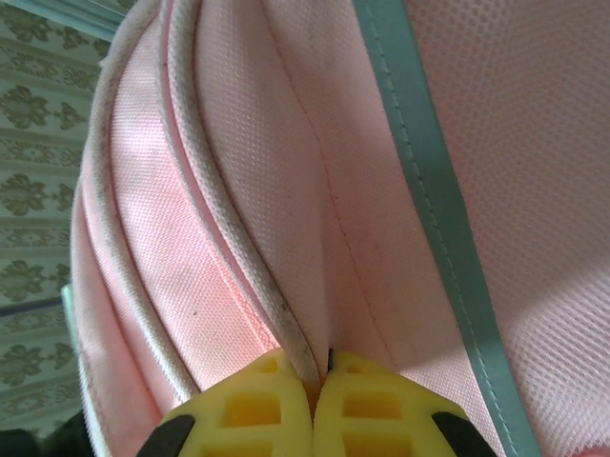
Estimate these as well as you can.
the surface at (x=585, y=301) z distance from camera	8.2 cm
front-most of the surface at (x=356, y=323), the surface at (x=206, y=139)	the surface at (x=206, y=139)
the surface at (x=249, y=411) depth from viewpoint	7.1 cm
